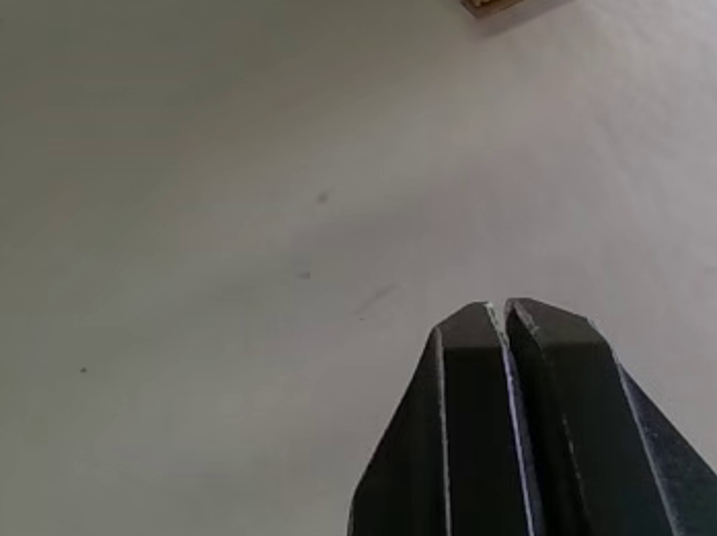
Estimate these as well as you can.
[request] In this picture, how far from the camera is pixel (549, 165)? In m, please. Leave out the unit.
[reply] 0.155
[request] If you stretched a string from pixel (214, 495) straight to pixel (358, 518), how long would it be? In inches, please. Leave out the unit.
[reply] 2.6
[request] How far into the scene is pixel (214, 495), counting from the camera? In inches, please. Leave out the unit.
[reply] 5.0
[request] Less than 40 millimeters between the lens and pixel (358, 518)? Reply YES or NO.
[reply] NO
